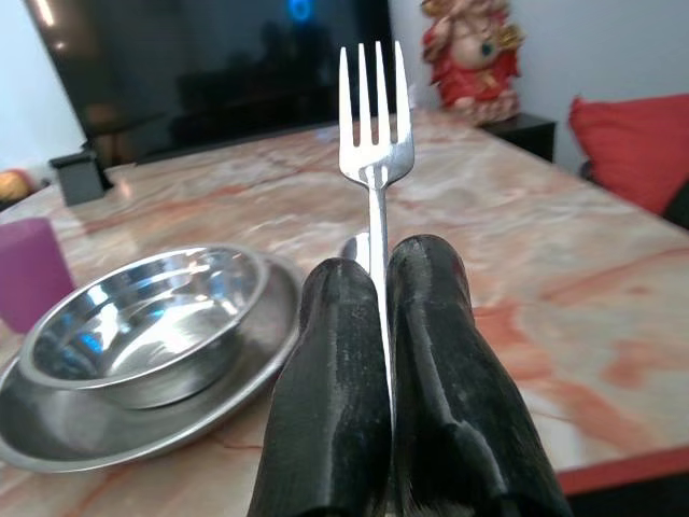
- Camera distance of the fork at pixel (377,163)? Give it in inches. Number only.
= 5.3
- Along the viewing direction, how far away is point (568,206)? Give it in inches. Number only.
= 16.6
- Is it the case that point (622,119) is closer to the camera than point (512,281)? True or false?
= false
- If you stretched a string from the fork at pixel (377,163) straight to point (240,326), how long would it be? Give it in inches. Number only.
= 5.9
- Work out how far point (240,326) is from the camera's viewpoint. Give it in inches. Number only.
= 9.8
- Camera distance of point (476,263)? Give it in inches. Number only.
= 14.0
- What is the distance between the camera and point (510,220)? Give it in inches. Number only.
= 16.4
